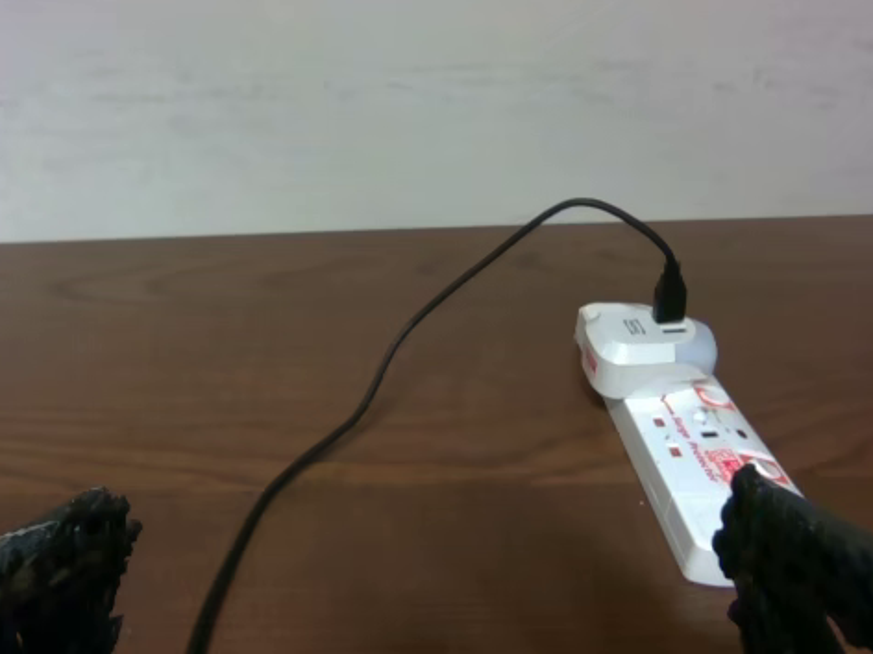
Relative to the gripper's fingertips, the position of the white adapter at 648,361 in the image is higher.
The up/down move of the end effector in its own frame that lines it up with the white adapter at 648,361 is 3.4 in down.
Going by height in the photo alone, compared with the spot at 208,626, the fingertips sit higher.
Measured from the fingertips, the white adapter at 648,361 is 10.5 in away.
